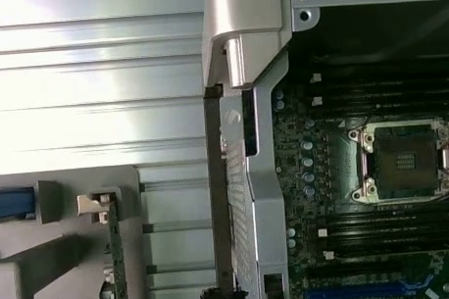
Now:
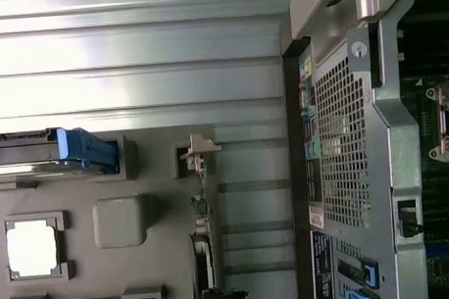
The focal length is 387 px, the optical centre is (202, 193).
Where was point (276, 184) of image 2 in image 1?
[205, 224]
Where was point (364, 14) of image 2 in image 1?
[234, 83]
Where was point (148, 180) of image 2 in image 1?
[70, 222]
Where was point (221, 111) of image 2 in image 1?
[146, 152]
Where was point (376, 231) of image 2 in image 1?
[254, 298]
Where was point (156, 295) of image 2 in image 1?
out of view
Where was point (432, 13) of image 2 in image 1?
[353, 56]
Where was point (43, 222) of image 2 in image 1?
out of view
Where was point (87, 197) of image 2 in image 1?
[13, 238]
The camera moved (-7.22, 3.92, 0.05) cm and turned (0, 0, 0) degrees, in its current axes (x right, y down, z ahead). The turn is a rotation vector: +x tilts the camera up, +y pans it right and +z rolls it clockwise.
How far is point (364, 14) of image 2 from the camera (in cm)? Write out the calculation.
In image 1: (234, 83)
Lens distortion: small
With the camera's turn undone = (234, 83) rotated by (0, 0, 0) degrees = (234, 83)
Shift in x = 234 - 364 = -130 px
Pixels from centre = 234 - 202 = 32 px
Depth = (focal length * move right - pixels from centre * move ahead) / shift = (387 * (-7.22) - 32 * 0.05) / (-130) = (-2794.14 - 1.6) / (-130) = -2795.74 / (-130) = 21.5 cm
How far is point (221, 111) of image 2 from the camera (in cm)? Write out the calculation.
In image 1: (146, 152)
Lens distortion: small
With the camera's turn undone = (146, 152) rotated by (0, 0, 0) degrees = (146, 152)
Shift in x = 146 - 221 = -75 px
Pixels from centre = 146 - 202 = -56 px
Depth = (focal length * move right - pixels from centre * move ahead) / shift = (387 * (-7.22) - (-56) * 0.05) / (-75) = (-2794.14 - (-2.8)) / (-75) = -2791.34 / (-75) = 37.2 cm
